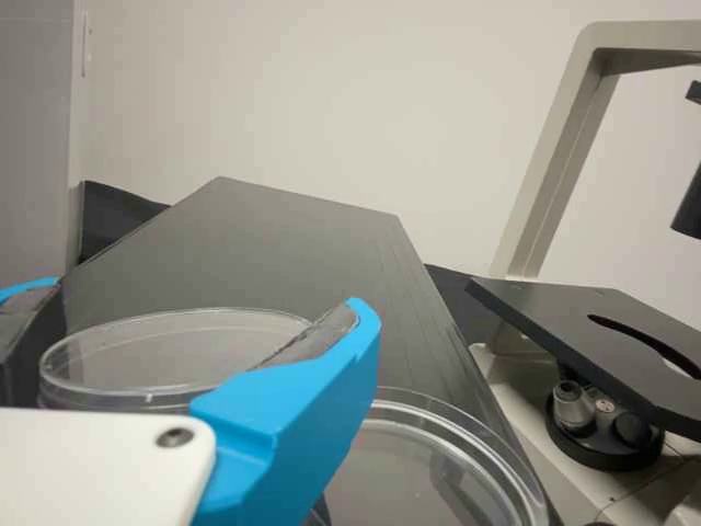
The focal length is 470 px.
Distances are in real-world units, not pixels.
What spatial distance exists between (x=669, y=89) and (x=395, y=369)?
95.2 centimetres

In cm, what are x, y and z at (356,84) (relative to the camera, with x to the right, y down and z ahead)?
(1.0, -34.8, 94.3)

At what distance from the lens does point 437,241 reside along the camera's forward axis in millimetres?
1037

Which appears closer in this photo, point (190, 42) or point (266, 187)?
point (266, 187)

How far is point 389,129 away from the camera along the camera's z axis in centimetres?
96.5

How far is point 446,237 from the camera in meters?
1.033

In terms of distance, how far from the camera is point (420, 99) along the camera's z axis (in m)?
0.945

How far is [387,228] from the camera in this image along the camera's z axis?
581mm

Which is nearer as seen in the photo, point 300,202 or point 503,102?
point 300,202

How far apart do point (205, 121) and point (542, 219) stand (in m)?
0.769

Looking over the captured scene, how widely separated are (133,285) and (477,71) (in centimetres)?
83.2

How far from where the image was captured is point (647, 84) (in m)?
0.913

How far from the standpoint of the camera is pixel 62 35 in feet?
1.111

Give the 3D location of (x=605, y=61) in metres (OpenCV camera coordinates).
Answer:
(0.199, -0.157, 0.379)

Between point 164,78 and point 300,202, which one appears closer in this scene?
point 300,202

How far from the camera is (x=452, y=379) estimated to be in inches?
10.53

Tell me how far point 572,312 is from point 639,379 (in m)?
0.091

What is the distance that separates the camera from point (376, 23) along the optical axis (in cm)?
91.0

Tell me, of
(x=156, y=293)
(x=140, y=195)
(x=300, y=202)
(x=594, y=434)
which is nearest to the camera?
(x=156, y=293)

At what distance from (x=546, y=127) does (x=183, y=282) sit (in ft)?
1.033

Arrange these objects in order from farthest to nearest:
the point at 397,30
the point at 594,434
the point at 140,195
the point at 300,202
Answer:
the point at 140,195 → the point at 397,30 → the point at 300,202 → the point at 594,434

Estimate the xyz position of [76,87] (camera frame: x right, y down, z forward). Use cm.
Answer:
(-20.4, -13.0, 35.9)

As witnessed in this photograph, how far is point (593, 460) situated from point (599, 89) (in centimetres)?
28.2
